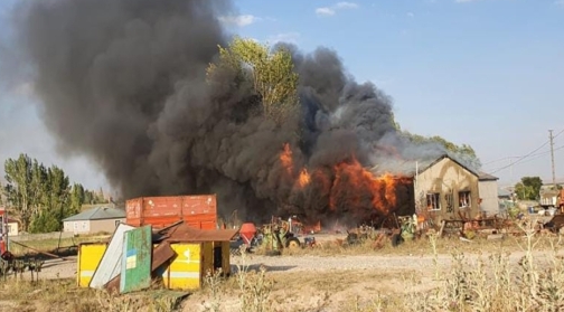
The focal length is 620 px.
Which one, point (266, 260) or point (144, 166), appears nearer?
point (266, 260)

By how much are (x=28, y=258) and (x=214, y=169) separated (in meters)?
20.1

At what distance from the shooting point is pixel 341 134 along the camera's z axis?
4399 cm

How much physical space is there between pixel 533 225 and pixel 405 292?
2204 mm

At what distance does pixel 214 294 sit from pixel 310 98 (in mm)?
43058

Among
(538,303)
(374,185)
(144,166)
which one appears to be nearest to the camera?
(538,303)

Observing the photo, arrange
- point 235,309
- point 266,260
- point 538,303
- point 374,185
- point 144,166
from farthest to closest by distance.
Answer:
point 144,166 > point 374,185 > point 266,260 > point 235,309 > point 538,303

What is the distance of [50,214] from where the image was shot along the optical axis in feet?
200

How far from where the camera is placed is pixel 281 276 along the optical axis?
1735 cm

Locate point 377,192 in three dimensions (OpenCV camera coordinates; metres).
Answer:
(6.30, 2.43, 40.50)

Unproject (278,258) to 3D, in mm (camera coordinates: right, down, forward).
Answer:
(-156, 4092, 24474)

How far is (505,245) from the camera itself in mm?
23382

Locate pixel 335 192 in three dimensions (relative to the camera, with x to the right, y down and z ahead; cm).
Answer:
(357, 248, 4136)

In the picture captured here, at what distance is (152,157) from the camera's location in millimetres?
46755

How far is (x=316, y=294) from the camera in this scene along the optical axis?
46.2 ft

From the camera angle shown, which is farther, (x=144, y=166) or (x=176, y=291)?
(x=144, y=166)

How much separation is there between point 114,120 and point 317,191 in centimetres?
1770

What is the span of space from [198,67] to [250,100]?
5073mm

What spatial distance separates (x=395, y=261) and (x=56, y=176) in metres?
64.3

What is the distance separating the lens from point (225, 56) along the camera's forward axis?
4863cm

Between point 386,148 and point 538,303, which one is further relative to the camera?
point 386,148

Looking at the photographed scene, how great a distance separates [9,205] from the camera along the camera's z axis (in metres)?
75.6

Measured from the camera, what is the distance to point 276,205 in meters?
44.0
